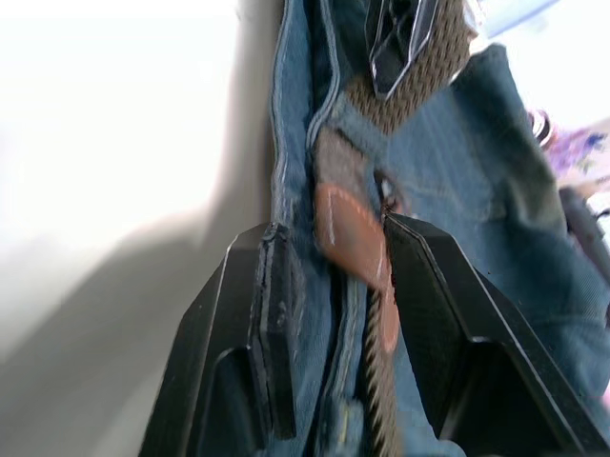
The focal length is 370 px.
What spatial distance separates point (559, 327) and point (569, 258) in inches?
2.20

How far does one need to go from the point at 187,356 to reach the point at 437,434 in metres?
0.05

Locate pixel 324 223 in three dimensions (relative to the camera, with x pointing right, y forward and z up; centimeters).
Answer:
(0.6, 10.8, 0.1)

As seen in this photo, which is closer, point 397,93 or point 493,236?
point 397,93

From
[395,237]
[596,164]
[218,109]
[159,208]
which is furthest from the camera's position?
[596,164]

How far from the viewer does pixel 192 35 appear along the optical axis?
0.15 meters

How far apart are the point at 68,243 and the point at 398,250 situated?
3.17 inches

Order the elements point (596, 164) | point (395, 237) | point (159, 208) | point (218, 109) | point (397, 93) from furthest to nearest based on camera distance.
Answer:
1. point (596, 164)
2. point (397, 93)
3. point (218, 109)
4. point (159, 208)
5. point (395, 237)

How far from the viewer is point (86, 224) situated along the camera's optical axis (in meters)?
0.10

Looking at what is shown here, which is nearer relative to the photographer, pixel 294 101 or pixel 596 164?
pixel 294 101

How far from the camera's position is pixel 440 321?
65 mm

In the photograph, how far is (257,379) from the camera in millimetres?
61

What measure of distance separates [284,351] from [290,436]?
0.85 inches

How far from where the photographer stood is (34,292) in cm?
8.4

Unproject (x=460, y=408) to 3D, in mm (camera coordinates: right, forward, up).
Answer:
(27, 64, -31)

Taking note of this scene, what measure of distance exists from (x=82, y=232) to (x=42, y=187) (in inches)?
0.56

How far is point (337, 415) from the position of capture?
9.2 cm

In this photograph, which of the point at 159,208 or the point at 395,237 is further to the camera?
the point at 159,208

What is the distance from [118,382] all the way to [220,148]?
0.08 m

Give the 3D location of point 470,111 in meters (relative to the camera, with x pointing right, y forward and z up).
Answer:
(0.163, 0.364, 0.110)

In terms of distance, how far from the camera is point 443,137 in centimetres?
30.6

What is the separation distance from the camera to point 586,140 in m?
0.51

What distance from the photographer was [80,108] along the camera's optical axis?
10.6cm
